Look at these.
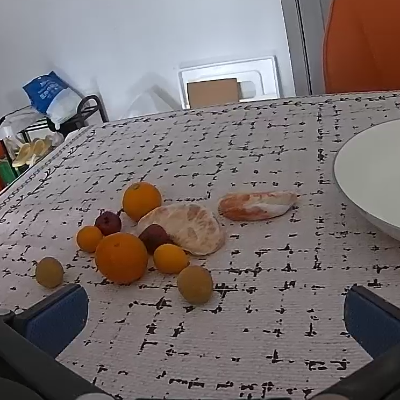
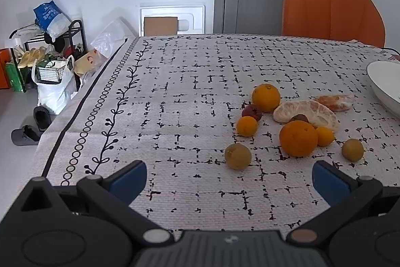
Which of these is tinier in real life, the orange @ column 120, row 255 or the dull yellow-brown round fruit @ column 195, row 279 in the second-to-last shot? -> The dull yellow-brown round fruit.
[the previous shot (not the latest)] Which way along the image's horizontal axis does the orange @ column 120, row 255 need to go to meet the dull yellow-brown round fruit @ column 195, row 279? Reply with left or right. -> Right.
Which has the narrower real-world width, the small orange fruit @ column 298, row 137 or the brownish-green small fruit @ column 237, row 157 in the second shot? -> The brownish-green small fruit.
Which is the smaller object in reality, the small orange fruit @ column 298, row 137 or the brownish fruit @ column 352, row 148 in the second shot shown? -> The brownish fruit.
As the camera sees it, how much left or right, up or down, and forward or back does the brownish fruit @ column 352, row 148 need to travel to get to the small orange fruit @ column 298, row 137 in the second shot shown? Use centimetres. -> Left: 6.8 cm, up: 1.5 cm and back: 0.5 cm.
